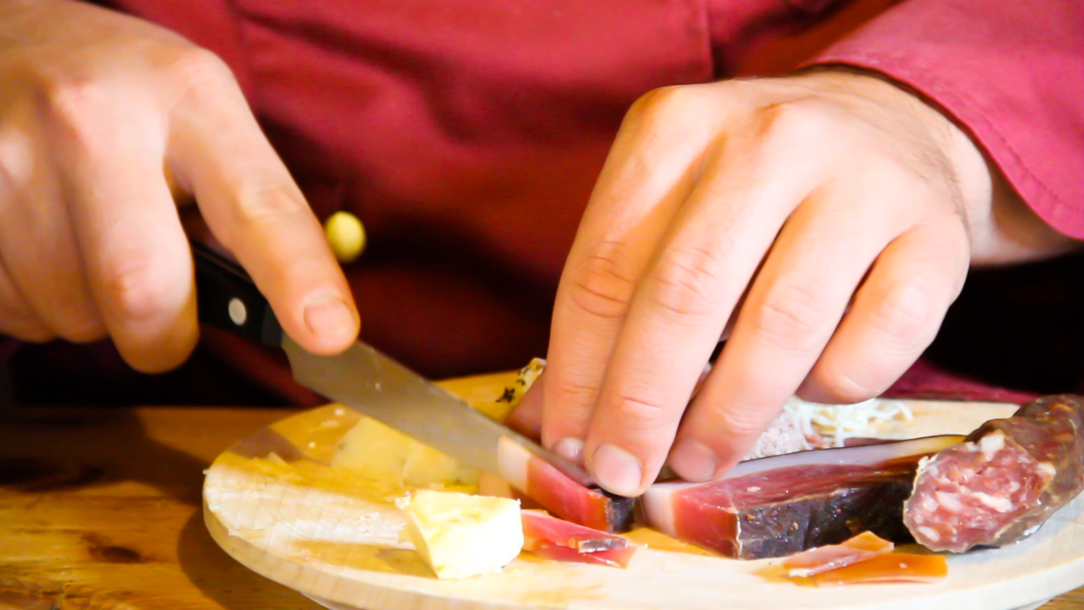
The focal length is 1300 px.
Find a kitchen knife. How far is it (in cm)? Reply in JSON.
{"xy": [361, 377], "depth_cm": 41.0}
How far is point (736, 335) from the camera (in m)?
0.36
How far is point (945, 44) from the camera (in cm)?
43.1
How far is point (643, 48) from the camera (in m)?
0.51
